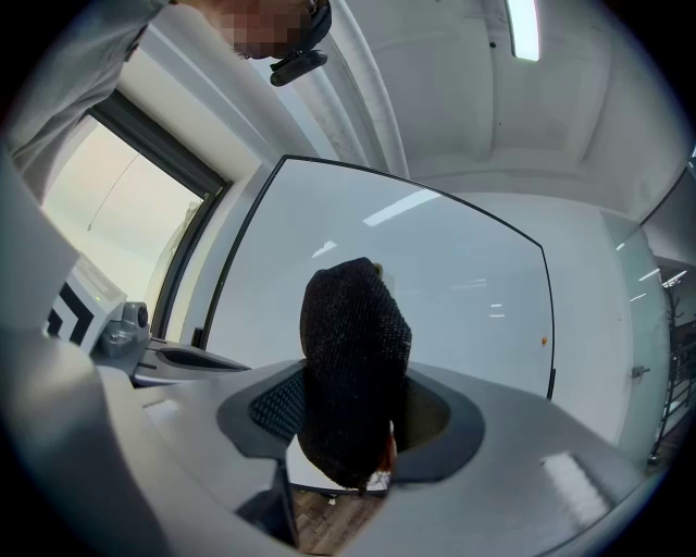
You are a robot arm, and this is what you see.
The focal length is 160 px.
- What is the depth value of the eraser at column 353, row 359?
(A) 38 mm
(B) 81 mm
(C) 173 mm
(D) 371 mm
- (B)
- From where this photo was taken, how far away is the spot at pixel column 263, row 231?
(A) 380 mm
(B) 702 mm
(C) 206 mm
- (A)
- How far away does the spot at pixel column 285, row 320 sit from the point where this was shot?
(A) 327 mm
(B) 1413 mm
(C) 680 mm
- (A)
